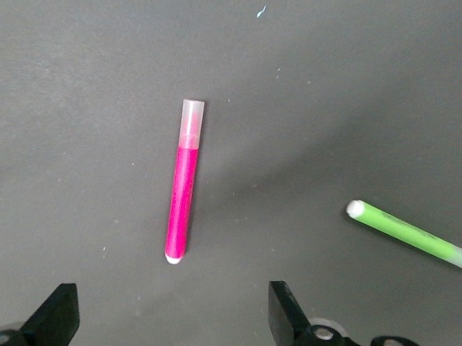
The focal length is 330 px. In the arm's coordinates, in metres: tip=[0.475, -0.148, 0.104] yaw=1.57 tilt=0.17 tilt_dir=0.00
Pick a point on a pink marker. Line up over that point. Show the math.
Pink marker: pixel (193, 109)
Spot straight below the gripper: (182, 225)
Error right in the picture ≈ 0.011 m
Error up in the picture ≈ 0.092 m
Picture right, in the arm's axes = (cos(yaw), sin(yaw)) = (cos(1.57), sin(1.57)) = (0.001, 1.000)
Picture up, in the arm's axes = (-sin(yaw), cos(yaw)) = (-1.000, 0.001)
Move = error right * picture right + error up * picture up = 0.011 * (0.001, 1.000) + 0.092 * (-1.000, 0.001) = (-0.092, 0.011) m
Target = tip + move = (0.475, -0.148) + (-0.092, 0.011) = (0.383, -0.137) m
Distance to move = sqrt((-0.092)^2 + 0.011^2) = 0.093 m
Lined up before moving (within 0.02 m)? 0.093 >= 0.02, so no
